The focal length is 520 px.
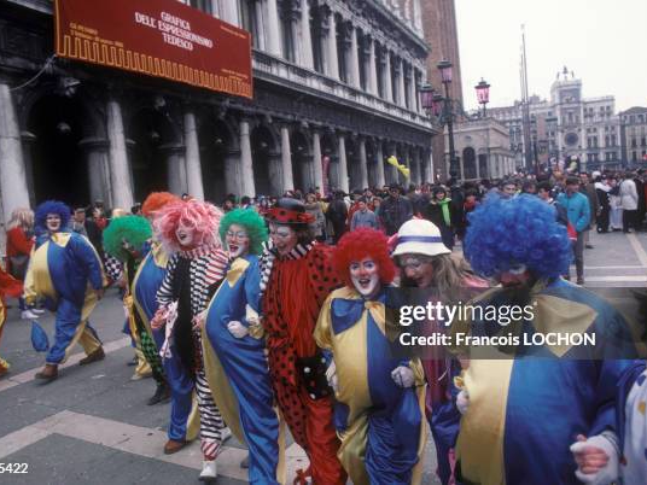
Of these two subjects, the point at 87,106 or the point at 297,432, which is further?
the point at 87,106

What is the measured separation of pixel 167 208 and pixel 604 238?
43.9 ft

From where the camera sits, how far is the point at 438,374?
269 centimetres

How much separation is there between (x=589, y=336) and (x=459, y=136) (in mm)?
68086

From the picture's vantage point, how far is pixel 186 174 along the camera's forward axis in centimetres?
1632

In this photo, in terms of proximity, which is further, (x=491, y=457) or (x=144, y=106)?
(x=144, y=106)

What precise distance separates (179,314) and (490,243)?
2.41 m

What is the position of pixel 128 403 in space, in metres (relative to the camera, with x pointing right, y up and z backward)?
(-1.85, -1.53, -4.96)

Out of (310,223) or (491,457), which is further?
(310,223)

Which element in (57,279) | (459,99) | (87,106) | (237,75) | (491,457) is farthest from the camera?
(459,99)

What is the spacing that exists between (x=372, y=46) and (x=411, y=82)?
9.23 m

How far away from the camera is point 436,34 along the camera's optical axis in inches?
2230

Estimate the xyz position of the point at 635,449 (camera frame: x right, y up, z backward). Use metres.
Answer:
(0.95, -0.63, -1.62)

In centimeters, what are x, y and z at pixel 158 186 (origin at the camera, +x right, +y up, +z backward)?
(-563, 192, -1785)

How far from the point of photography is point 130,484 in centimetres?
350

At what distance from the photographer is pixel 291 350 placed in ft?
10.1

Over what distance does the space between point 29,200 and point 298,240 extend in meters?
10.3

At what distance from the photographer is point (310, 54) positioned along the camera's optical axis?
2292 cm

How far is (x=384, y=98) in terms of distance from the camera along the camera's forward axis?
3341 centimetres

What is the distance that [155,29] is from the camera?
516 inches

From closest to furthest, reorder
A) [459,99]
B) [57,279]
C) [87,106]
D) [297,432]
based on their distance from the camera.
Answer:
[297,432] < [57,279] < [87,106] < [459,99]

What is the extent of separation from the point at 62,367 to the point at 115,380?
1046 mm

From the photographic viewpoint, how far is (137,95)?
14250mm
